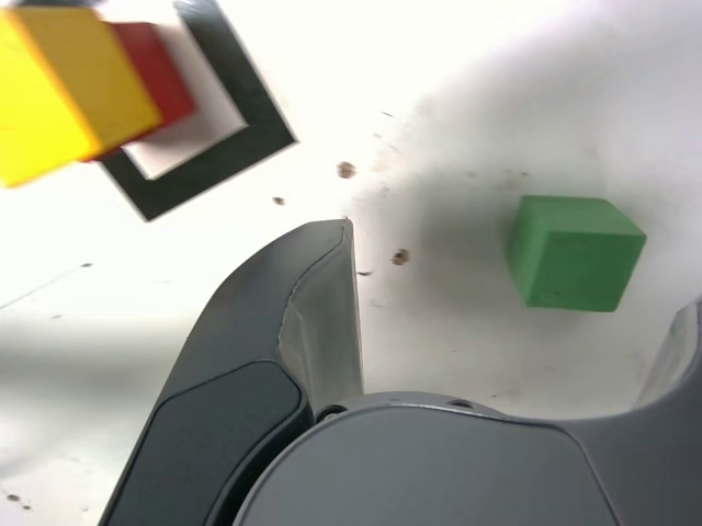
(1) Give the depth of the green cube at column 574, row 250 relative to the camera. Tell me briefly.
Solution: Roughly 178 millimeters from the viewpoint.
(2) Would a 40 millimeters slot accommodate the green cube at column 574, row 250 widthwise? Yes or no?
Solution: no
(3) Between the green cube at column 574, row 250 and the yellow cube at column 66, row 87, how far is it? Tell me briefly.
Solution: Looks like 190 millimeters.
